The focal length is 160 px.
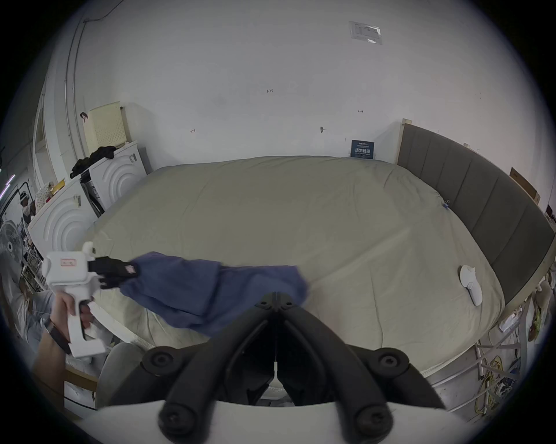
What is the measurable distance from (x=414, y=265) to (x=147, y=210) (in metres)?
1.059

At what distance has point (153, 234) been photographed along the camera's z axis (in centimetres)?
49.8

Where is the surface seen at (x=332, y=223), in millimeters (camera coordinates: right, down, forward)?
(165, 4, 482)

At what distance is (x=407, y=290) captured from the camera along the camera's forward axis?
287mm

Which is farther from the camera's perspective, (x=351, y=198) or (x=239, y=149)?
(x=239, y=149)

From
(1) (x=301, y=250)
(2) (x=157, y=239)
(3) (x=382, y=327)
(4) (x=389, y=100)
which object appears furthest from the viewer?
(4) (x=389, y=100)

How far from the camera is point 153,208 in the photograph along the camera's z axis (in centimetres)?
64.3

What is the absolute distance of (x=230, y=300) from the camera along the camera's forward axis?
0.284 metres

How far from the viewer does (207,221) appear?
0.530m

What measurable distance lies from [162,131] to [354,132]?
1564mm

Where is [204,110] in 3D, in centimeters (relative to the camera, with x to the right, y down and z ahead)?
(-55.2, -83.7, 96.0)

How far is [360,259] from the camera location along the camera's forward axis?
37.4 cm

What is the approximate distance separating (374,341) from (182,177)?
1.172 m

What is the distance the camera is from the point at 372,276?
13.16 inches

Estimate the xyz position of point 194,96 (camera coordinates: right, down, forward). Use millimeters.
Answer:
(-624, -943, 882)

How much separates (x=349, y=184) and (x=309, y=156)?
46.6 cm

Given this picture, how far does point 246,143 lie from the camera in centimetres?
111.1

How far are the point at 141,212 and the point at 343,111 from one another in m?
1.342

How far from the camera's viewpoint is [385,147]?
979 millimetres

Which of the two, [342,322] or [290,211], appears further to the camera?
[290,211]

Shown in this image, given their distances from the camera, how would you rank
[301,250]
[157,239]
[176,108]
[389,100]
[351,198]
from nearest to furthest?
[301,250]
[157,239]
[351,198]
[389,100]
[176,108]

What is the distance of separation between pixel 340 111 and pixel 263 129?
54.8 centimetres
